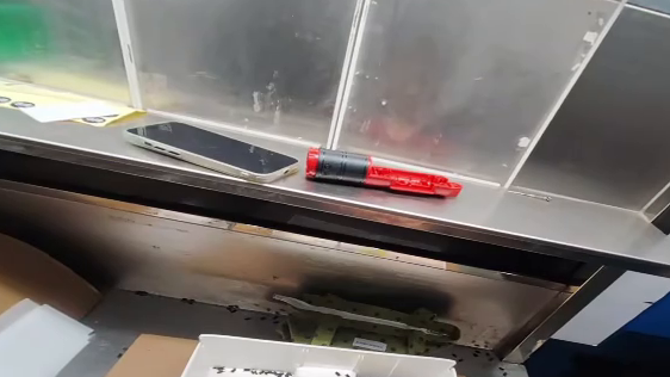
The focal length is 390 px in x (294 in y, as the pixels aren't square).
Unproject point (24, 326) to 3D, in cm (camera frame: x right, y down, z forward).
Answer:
(-43.5, 25.4, 54.1)

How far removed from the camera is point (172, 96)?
500 mm

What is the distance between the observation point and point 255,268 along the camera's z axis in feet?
2.046

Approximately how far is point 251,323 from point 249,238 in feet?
0.749

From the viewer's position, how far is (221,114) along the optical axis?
501 millimetres

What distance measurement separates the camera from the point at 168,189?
0.590m

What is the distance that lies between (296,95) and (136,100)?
0.181 metres

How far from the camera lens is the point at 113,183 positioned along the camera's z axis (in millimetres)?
599

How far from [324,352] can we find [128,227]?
0.390 metres

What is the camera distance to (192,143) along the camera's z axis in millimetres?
516

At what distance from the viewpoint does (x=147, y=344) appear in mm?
589

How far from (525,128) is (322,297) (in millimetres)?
436

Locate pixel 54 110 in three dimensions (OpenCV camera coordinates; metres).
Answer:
(-0.267, -0.088, 0.451)

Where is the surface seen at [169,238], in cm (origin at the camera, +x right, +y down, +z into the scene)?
(-25.3, 10.5, 62.2)

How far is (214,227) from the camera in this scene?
600mm

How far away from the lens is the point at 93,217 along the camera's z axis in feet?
2.079

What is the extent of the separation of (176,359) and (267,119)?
1.575 feet
